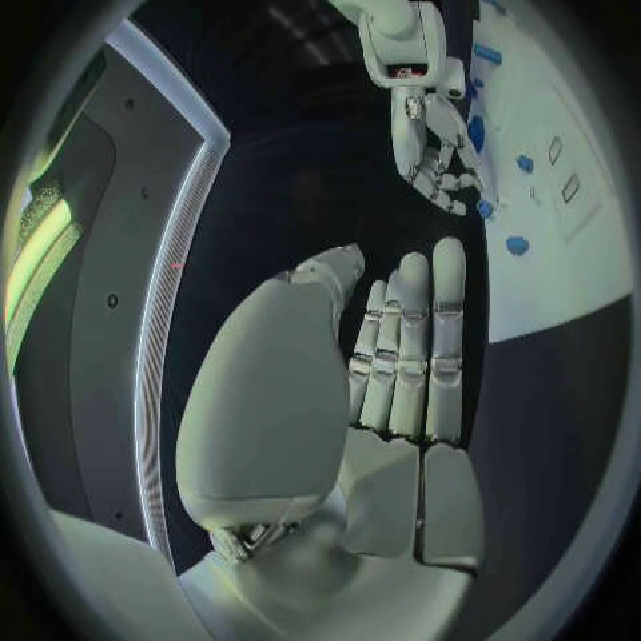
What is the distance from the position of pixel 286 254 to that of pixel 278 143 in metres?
0.852

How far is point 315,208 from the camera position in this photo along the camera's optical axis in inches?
34.09

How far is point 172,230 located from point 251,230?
799mm

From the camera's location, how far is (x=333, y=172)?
88.3 centimetres

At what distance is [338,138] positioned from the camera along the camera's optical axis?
928 millimetres

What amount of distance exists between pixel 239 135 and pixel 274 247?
1395 millimetres

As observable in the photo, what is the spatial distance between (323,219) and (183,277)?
108.8cm

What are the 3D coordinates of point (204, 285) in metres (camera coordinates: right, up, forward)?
(-0.749, 0.177, 1.005)

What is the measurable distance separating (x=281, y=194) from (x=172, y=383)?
121.3 cm

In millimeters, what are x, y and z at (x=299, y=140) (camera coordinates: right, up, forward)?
(-166, 995, 1031)

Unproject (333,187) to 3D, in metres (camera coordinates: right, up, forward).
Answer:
(0.049, 0.551, 0.858)

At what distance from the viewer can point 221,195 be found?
1.176m

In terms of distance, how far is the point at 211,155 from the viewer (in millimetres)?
1303

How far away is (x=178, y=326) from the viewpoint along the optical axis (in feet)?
3.371

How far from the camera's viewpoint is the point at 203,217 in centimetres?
119.2

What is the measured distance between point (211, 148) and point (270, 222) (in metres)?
1.284

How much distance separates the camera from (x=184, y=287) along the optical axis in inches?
42.43

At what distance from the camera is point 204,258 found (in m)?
1.064
